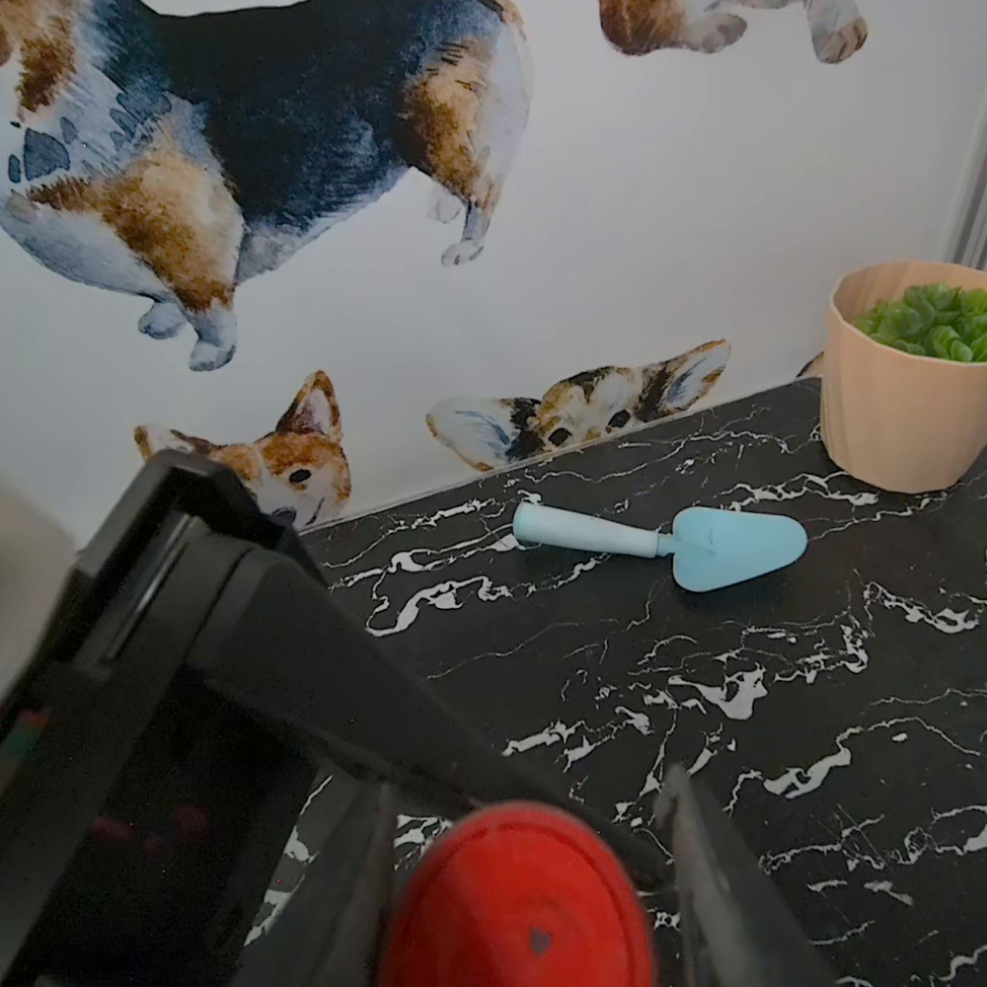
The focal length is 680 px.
Along the viewing direction, how far away is the lid at (516,924)? Use metres. Roughly is fine. Reply in plain English. Answer: It's roughly 0.08 m from the lens.
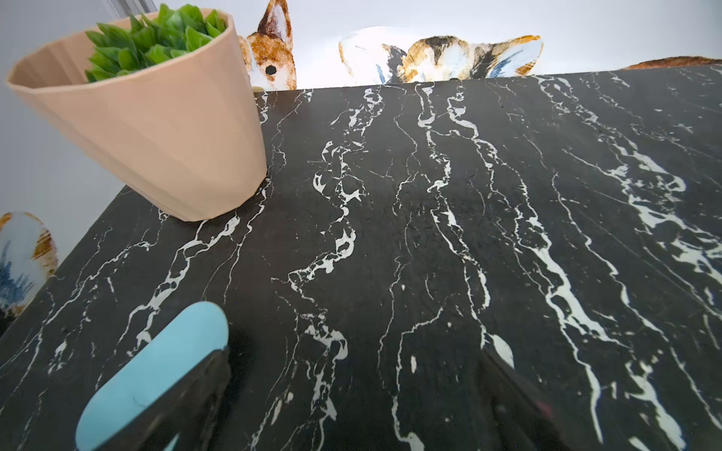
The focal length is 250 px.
Along the viewing direction, how far away is the blue scoop at (155,371)? Use metres. Roughly is fine. Reply in plain English. Answer: It's roughly 0.14 m from the lens.
